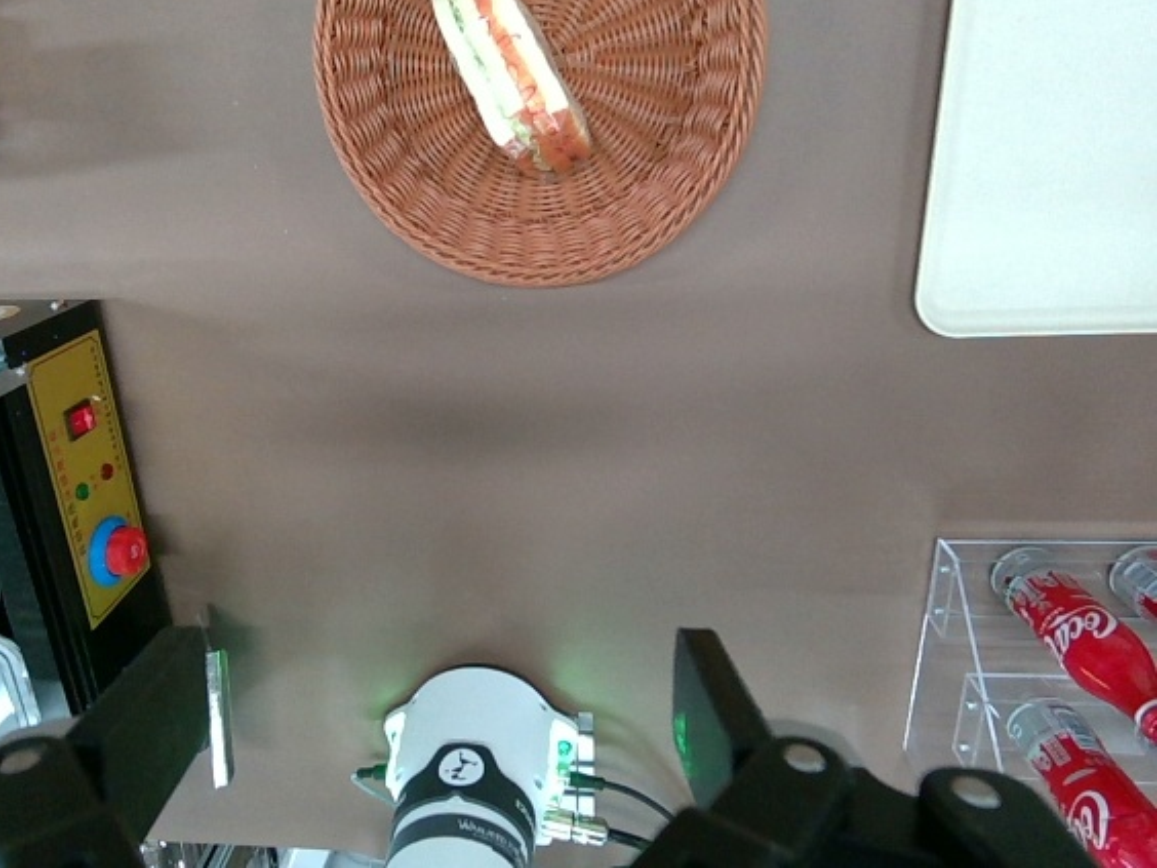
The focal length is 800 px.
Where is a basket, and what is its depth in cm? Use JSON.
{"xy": [667, 150], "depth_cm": 55.9}
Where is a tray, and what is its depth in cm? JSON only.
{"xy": [1057, 130], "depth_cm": 54.4}
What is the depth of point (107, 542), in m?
0.66
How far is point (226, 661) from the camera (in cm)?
76.2
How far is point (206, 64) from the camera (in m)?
0.59
